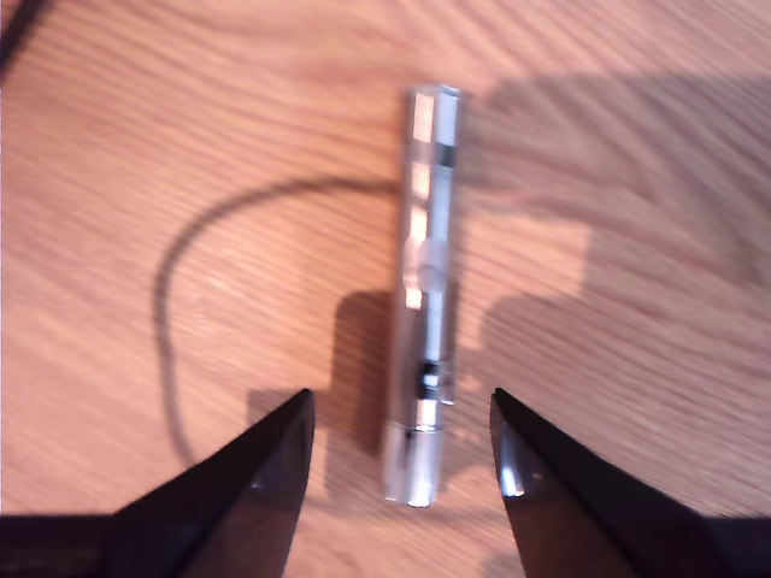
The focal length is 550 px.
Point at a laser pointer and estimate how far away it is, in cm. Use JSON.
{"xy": [425, 289], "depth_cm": 14.2}
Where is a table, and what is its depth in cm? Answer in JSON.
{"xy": [146, 157], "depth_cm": 15.4}
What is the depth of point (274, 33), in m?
0.149
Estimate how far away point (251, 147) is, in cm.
15.4
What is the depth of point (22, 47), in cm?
15.0
